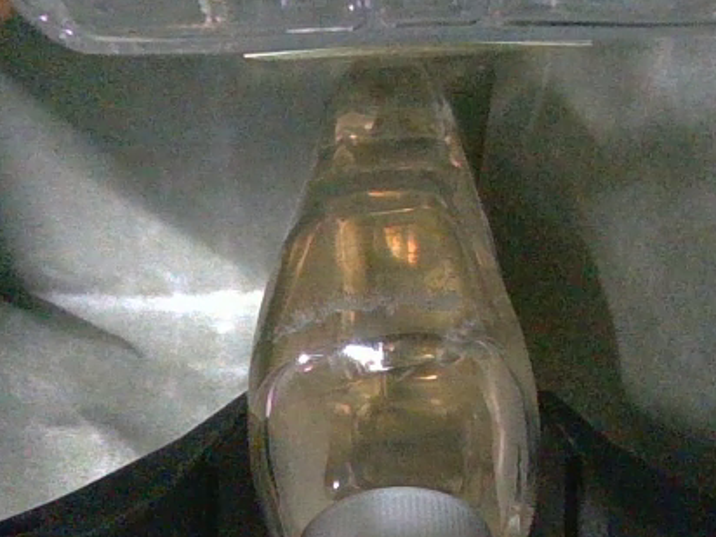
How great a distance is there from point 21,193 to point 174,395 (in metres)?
0.086

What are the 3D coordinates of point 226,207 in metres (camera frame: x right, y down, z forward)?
(-0.046, -0.021, 0.252)

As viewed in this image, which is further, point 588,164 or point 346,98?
point 346,98

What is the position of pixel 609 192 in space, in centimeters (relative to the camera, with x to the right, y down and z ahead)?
(5.1, -1.5, 13.4)

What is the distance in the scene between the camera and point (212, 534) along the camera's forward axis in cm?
9.7

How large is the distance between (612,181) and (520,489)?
0.209 ft

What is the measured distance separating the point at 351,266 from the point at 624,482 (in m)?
0.059

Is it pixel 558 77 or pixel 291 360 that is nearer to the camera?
pixel 291 360

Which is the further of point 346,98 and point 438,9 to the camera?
point 346,98

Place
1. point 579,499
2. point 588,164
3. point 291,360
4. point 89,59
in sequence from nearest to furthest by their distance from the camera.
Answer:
point 579,499, point 291,360, point 588,164, point 89,59

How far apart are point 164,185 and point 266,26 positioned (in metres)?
0.193

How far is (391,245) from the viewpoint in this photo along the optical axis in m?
0.125

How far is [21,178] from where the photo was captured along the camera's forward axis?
0.244 metres

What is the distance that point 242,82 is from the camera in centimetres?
22.8

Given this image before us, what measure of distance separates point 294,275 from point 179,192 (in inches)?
5.29

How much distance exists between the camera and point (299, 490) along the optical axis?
0.338 ft

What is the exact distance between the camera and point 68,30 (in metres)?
0.062

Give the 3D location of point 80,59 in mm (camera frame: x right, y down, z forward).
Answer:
(-84, -64, 224)

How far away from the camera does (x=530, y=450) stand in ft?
0.360

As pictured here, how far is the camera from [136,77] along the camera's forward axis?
0.227 metres

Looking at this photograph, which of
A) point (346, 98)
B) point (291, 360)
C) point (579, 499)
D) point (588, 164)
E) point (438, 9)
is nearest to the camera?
point (438, 9)

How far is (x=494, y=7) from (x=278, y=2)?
0.063ft

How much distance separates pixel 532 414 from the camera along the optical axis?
0.111 m
